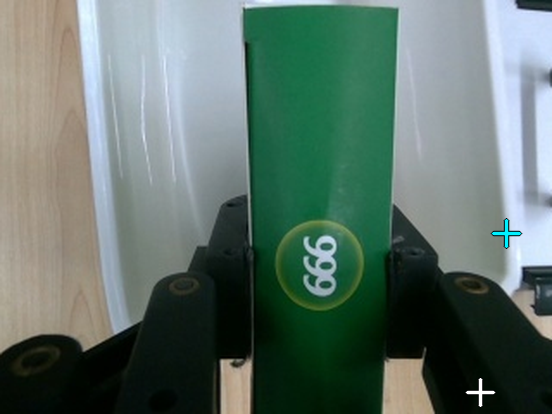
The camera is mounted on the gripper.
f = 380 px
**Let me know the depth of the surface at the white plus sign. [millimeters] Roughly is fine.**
Around 53 mm.

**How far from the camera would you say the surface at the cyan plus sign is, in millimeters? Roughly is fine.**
Around 169 mm.

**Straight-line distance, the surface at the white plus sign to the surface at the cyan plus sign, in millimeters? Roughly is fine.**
Around 139 mm.

